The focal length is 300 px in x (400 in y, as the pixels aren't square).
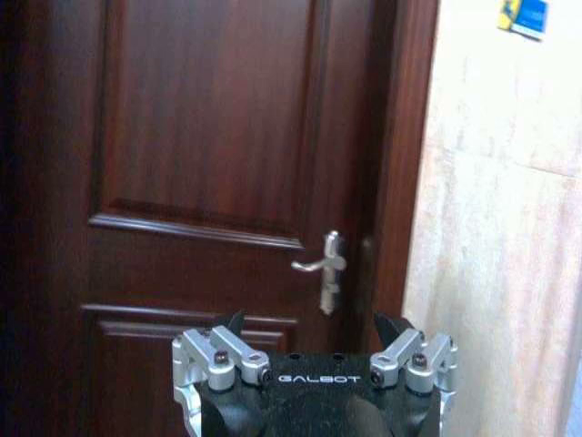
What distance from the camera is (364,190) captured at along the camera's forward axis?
0.658m

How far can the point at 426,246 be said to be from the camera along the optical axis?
24.93 inches

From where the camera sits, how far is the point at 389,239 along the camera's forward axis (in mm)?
594

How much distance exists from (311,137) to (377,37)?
0.218 m

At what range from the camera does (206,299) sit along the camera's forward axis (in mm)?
633

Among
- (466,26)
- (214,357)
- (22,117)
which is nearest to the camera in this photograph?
(214,357)

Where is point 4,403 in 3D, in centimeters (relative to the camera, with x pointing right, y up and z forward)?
(-55.9, -26.0, 56.6)

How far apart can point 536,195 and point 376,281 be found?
42.7 centimetres

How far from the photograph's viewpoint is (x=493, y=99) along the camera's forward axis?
2.106 ft

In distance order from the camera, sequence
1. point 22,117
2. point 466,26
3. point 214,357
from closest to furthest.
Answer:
point 214,357, point 22,117, point 466,26

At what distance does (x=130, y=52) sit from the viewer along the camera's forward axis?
571 millimetres

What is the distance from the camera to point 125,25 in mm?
565

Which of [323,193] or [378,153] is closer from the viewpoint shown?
[378,153]

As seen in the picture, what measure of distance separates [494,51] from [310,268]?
0.525 meters

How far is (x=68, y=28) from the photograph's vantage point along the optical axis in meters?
0.543

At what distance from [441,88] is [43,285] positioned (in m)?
0.844

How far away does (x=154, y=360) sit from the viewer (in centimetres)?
62.0

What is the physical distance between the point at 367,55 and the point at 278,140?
25.1cm

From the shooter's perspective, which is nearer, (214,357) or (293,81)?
(214,357)

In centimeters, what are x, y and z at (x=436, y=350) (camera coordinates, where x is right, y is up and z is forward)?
(6.9, -4.7, 14.6)

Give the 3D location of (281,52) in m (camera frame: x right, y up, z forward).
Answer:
(-0.032, 0.272, 0.631)

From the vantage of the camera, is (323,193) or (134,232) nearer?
(134,232)

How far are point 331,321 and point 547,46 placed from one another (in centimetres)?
67.1
